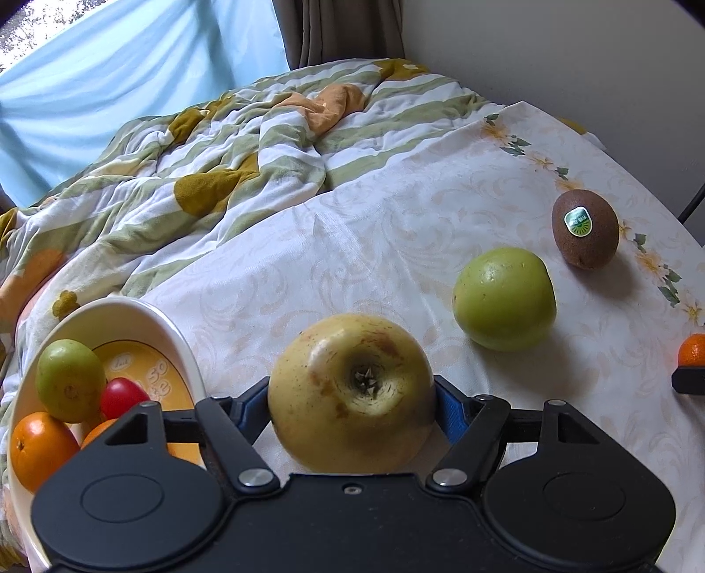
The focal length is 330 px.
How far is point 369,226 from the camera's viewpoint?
218 mm

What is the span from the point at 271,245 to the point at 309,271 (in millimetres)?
42

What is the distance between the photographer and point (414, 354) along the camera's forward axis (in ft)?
0.385

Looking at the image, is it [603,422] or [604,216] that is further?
[604,216]

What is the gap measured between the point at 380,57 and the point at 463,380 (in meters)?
1.370

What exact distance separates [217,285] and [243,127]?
0.656m

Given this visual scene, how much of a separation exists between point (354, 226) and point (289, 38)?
1.193 m

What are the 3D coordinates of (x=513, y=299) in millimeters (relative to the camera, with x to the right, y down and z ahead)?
(71, -4, 134)

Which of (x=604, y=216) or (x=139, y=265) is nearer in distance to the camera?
(x=604, y=216)

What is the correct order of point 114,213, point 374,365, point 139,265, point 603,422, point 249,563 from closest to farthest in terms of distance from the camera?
point 249,563, point 374,365, point 603,422, point 139,265, point 114,213

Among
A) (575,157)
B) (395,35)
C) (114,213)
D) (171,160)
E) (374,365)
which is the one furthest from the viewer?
(395,35)

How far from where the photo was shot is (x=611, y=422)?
0.434ft

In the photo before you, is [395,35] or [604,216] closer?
[604,216]

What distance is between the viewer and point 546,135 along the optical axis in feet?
0.856

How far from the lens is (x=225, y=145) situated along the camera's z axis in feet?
2.133

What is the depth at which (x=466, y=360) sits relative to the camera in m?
0.162

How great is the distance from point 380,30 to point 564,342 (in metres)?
1.331

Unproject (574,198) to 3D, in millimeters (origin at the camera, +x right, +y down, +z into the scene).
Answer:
(147, -73, 173)

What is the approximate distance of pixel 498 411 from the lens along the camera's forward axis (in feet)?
0.295

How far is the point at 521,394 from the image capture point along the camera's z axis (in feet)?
0.490

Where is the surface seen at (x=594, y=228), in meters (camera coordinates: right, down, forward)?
(0.150, -0.050, 0.159)

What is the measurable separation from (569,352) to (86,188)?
34.96 inches

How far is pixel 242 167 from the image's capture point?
59.6 cm
